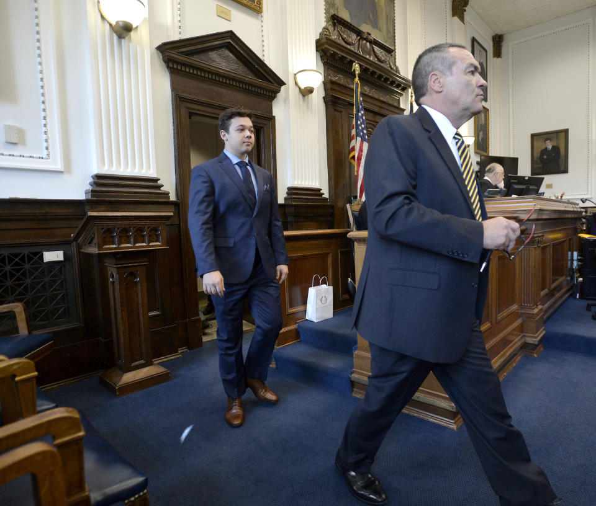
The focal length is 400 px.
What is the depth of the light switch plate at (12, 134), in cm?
259.4
